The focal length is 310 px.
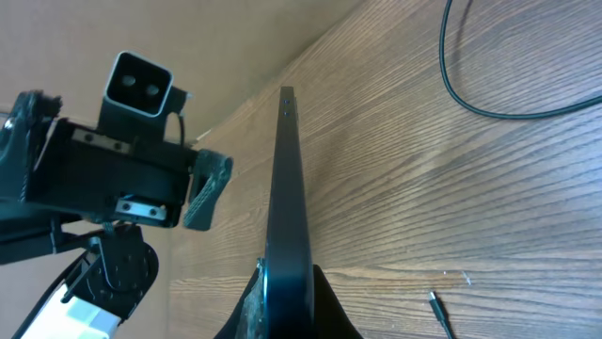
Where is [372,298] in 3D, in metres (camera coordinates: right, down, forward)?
(0.091, 0.160, 0.375)

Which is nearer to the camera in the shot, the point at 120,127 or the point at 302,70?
the point at 120,127

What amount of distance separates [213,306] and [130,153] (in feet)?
1.836

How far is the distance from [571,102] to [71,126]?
1.295ft

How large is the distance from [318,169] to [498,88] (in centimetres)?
25.7

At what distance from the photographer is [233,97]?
70.6cm

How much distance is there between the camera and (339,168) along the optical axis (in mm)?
445

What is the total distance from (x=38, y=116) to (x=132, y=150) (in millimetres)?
80

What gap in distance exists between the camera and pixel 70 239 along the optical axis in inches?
10.63

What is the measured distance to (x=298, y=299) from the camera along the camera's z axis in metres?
0.062

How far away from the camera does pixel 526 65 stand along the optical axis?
11.08 inches

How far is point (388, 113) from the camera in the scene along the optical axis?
39.2 cm

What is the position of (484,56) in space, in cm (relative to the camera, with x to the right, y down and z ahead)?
(19.1, -11.4, 31.0)

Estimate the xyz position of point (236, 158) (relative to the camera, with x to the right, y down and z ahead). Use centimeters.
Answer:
(-13.9, -2.2, 68.9)

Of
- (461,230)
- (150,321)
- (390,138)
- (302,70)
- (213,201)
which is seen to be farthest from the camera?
(150,321)

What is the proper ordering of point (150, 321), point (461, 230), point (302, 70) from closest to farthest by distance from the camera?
point (461, 230)
point (302, 70)
point (150, 321)

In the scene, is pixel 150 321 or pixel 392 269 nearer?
pixel 392 269

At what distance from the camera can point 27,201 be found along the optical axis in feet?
0.625

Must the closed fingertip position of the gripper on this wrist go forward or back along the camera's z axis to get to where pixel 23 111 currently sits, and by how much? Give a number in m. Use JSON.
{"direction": "forward", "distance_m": 0.058}

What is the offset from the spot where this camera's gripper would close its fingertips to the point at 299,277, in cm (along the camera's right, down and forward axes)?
(0.0, -1.2, -3.1)

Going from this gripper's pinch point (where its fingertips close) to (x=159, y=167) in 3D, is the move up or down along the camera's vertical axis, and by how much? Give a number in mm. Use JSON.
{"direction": "up", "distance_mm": 36}

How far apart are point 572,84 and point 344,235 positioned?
11.27 inches

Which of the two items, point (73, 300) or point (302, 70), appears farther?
point (302, 70)

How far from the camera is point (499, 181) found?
286mm

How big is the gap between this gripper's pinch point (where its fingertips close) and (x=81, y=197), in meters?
0.191

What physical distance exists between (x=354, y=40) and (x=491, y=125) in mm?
242

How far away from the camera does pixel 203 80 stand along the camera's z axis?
0.632 meters
